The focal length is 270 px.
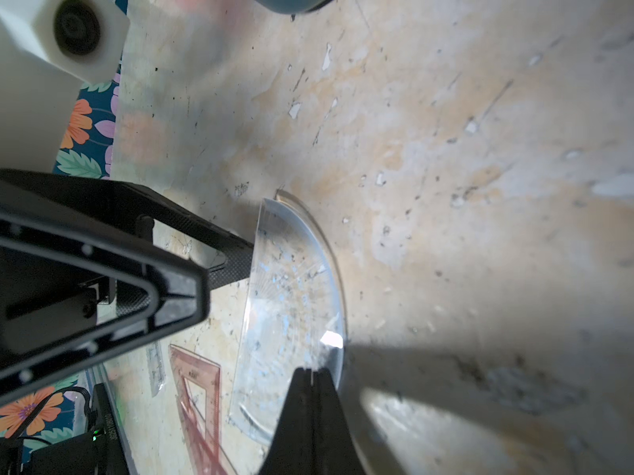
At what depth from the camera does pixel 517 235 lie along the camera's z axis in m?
0.06

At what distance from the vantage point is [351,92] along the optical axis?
0.315 ft

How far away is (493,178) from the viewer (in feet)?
0.22

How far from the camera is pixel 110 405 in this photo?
0.33m

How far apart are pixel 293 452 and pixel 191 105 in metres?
0.21

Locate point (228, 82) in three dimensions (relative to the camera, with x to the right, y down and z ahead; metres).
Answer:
(-0.053, -0.088, 0.157)

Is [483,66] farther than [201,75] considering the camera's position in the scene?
No

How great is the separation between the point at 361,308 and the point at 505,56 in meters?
0.07

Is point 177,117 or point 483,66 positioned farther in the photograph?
point 177,117

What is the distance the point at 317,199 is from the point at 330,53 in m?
0.05

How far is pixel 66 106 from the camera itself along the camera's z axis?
98 millimetres

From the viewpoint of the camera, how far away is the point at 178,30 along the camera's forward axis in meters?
0.22

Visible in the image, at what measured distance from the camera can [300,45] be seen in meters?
0.12

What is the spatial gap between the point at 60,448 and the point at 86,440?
0.02m

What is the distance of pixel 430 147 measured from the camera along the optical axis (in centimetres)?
7.7

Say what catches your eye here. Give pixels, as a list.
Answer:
- clear half-round protractor [288,308]

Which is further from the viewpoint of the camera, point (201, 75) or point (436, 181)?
point (201, 75)

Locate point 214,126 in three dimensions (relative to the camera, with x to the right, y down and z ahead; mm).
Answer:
(-65, -66, 165)
